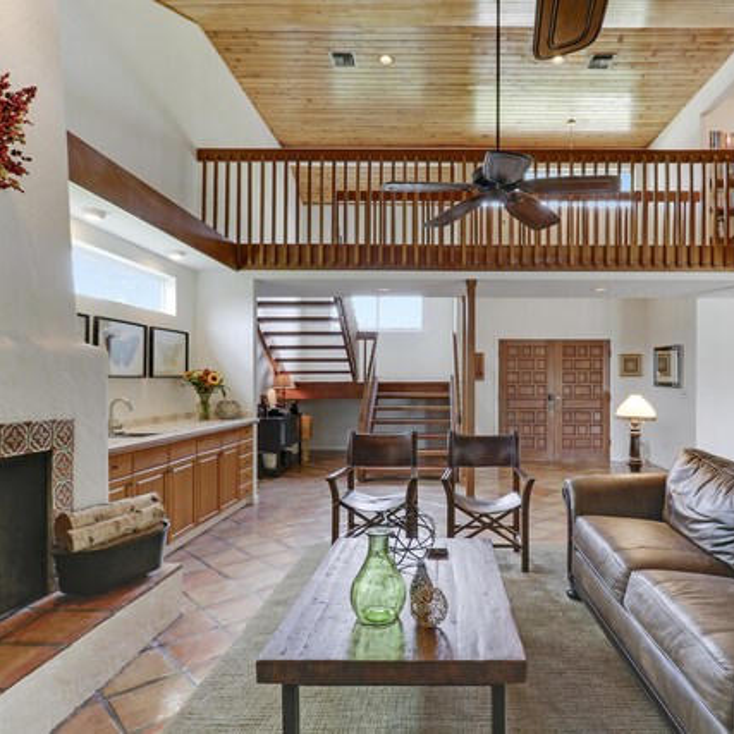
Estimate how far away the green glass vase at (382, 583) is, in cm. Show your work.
Opposite edges: (378, 527), (378, 626)
Actual span ≈ 34.6 cm
Apparent span = 626 - 527 = 99 px
Focal length ≈ 540 px
Distance from the camera = focal length × actual span / apparent span = 540 × 34.6 / 99 = 188.7 cm
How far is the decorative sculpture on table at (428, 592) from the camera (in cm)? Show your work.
Opposite edges: (413, 574), (442, 623)
Actual span ≈ 19.5 cm
Apparent span = √((442 - 413)² + (623 - 574)²) = 57 px
Distance from the camera = focal length × actual span / apparent span = 540 × 19.5 / 57 = 184.7 cm
